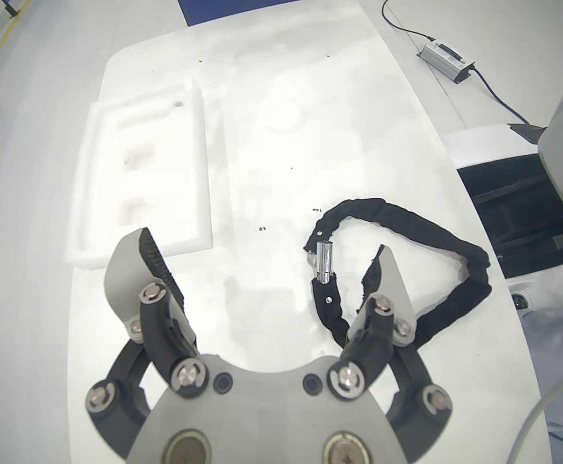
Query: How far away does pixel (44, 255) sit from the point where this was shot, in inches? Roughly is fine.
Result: It's about 40 inches away.
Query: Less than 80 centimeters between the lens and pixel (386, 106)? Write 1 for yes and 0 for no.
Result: 1
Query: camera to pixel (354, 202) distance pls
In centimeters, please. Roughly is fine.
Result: I'd say 27 centimeters.
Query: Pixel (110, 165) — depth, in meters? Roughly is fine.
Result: I'd say 0.33 meters.
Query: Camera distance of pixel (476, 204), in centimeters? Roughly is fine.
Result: It's about 59 centimeters away.
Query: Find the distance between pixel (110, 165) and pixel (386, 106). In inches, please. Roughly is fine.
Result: That's roughly 18 inches.
